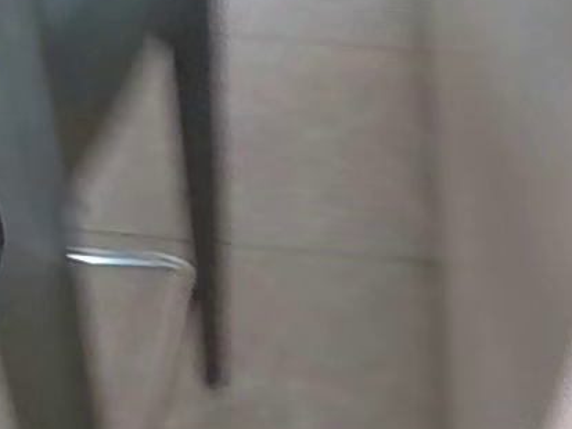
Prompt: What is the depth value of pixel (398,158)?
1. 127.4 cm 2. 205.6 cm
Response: 1. 127.4 cm

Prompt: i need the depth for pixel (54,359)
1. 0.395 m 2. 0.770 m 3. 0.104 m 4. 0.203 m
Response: 1. 0.395 m

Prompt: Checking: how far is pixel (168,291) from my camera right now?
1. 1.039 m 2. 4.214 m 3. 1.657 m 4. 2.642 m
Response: 1. 1.039 m

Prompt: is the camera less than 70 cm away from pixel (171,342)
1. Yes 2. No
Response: 2. No

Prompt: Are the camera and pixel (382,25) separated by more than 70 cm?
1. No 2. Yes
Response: 2. Yes

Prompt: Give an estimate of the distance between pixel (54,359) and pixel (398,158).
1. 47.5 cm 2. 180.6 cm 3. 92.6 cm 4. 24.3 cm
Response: 3. 92.6 cm

